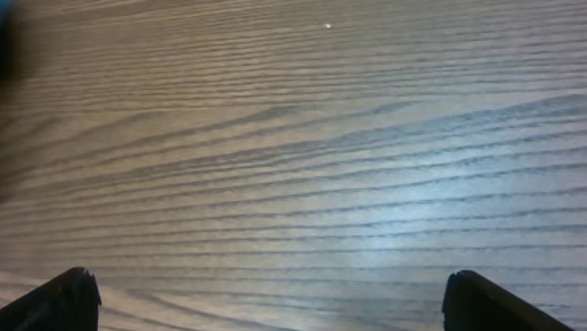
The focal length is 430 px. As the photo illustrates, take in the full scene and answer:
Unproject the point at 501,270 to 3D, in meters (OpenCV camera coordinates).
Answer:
(0.102, 0.051, 0.221)

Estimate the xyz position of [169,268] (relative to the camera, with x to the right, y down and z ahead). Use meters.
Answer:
(-0.078, 0.064, 0.269)

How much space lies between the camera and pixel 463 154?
0.236 meters

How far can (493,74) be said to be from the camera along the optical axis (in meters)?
0.240

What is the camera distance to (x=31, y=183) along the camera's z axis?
0.314m

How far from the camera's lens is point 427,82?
249mm

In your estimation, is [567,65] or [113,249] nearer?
[567,65]

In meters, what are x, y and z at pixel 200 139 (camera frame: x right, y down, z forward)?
(-0.062, -0.017, 0.282)

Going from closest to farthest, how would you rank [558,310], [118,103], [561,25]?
[558,310] → [561,25] → [118,103]

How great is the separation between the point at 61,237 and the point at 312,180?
18.4 centimetres

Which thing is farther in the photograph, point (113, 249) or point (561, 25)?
point (113, 249)

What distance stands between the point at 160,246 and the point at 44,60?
0.194 meters

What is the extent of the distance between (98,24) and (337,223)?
0.246 meters

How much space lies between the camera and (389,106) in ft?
0.828

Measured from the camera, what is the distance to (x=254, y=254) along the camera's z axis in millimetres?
256

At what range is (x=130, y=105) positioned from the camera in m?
0.304

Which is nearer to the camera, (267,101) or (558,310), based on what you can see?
(558,310)

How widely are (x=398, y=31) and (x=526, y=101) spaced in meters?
0.081

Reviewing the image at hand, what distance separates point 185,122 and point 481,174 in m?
0.184

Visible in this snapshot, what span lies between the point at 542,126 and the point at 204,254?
0.202m

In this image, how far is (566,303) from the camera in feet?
0.693

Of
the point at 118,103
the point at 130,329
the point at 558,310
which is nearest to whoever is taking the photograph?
the point at 558,310

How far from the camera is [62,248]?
0.294 meters
